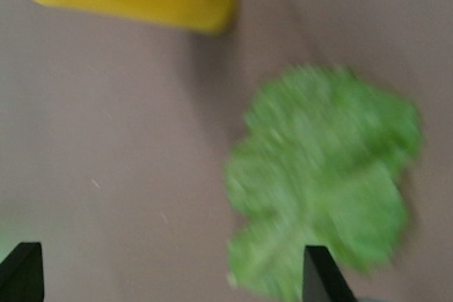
What's the approach distance from the fingertips to the leaf? (Unit: cm) Leave out the unit. 10.1
Figure out whether the leaf lies left or right of the hand. right
